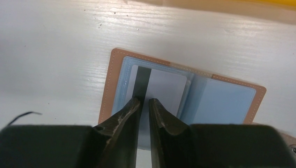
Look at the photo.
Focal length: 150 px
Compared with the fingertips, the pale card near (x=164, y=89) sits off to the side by 2cm right.
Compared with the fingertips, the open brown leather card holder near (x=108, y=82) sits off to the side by 4cm left.
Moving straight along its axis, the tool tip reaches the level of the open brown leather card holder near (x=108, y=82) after 2cm.
